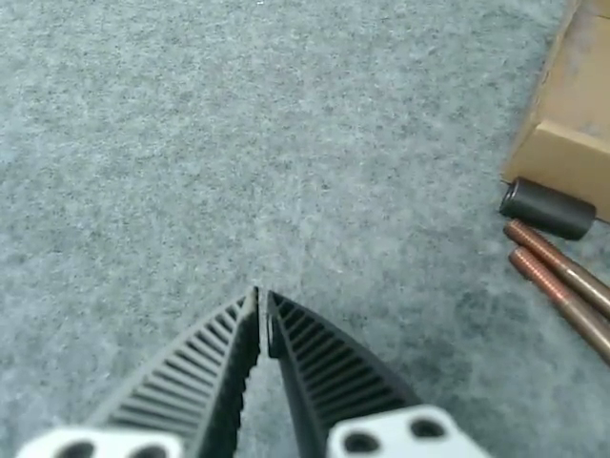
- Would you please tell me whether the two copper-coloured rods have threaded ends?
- Yes, the copper-coloured rods have threaded ends.
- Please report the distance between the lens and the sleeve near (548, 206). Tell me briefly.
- Looks like 18.3 cm.
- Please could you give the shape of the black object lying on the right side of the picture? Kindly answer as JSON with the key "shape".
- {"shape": "cylinder"}
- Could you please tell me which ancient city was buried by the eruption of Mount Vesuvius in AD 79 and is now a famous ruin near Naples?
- Pompeii
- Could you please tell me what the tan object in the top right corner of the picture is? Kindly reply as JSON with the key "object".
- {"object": "cardboard box"}
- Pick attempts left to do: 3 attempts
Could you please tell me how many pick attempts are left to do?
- There are 3 attempts left to do.
